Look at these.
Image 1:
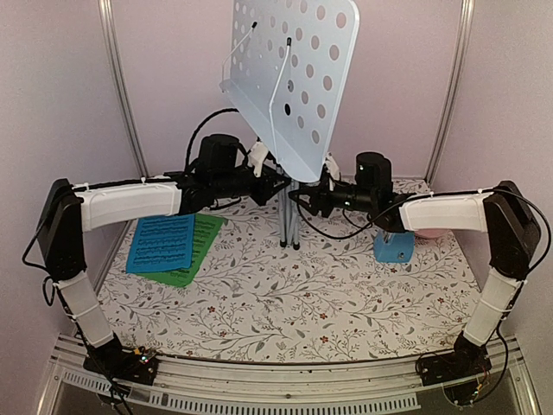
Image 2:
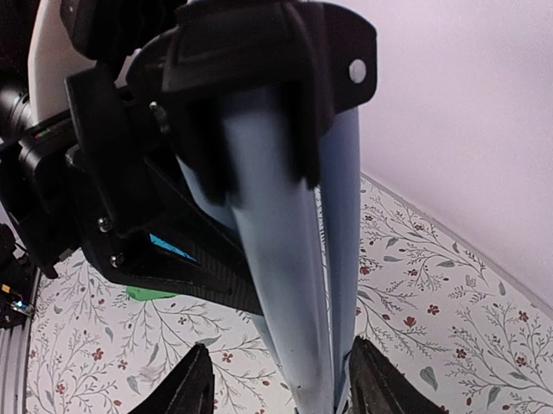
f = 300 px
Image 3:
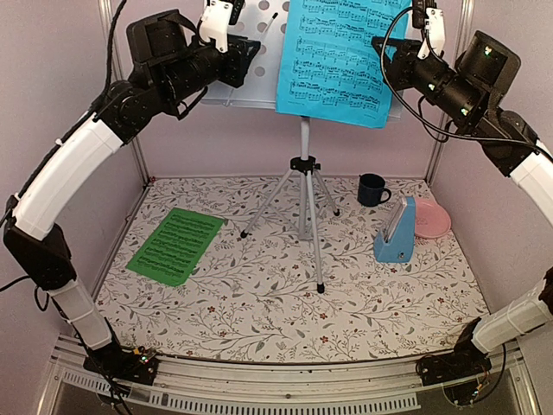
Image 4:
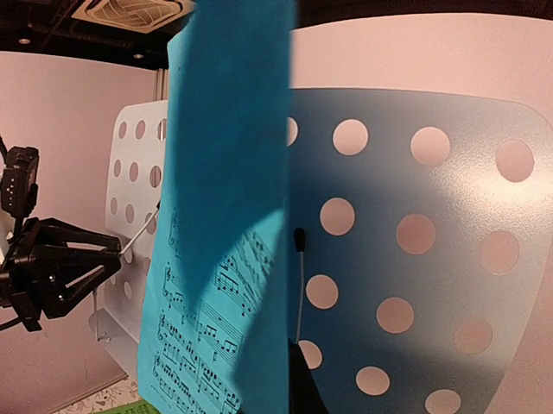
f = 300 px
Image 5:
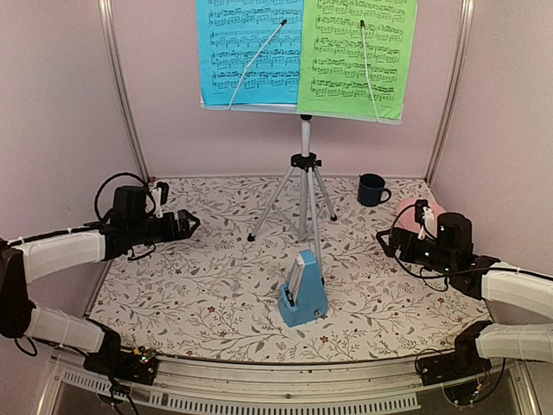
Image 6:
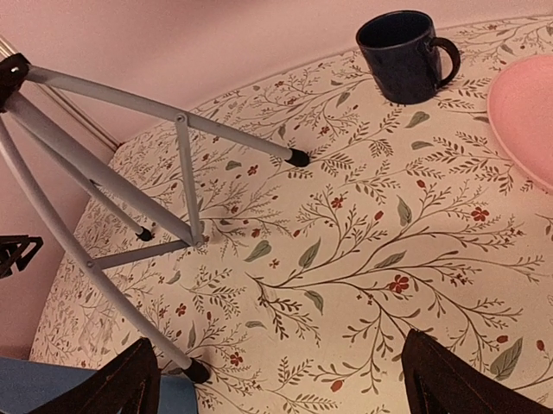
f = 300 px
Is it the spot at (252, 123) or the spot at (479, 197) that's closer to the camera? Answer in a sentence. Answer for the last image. The spot at (252, 123) and the spot at (479, 197) differ in depth, and the closer of them is the spot at (479, 197).
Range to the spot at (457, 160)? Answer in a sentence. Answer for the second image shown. Measured from the camera, the spot at (457, 160) is 16.7 inches away.
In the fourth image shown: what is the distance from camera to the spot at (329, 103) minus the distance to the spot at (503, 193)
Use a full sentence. The depth of the spot at (329, 103) minus the depth of the spot at (503, 193) comes out to 2.0 inches.
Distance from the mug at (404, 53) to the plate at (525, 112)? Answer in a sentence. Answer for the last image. In the real scene, the plate at (525, 112) and the mug at (404, 53) are separated by 5.5 inches, point to point.
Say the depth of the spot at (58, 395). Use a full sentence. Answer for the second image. The distance between the camera and the spot at (58, 395) comes out to 9.9 inches.
